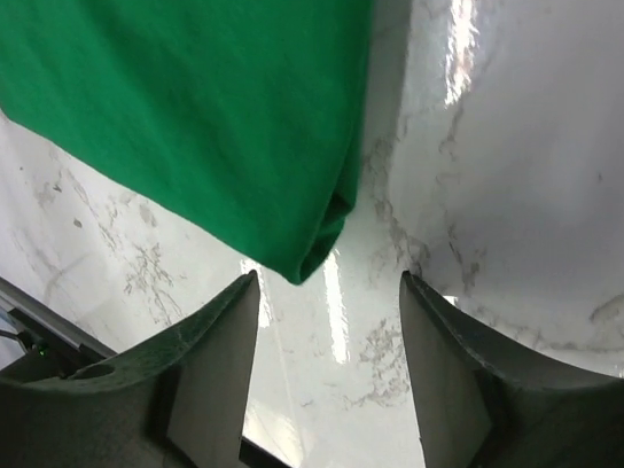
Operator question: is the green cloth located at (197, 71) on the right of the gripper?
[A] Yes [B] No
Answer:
B
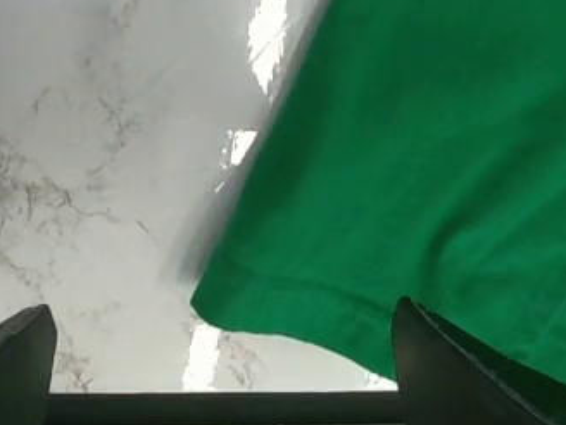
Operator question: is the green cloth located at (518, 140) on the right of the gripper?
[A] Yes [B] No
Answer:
A
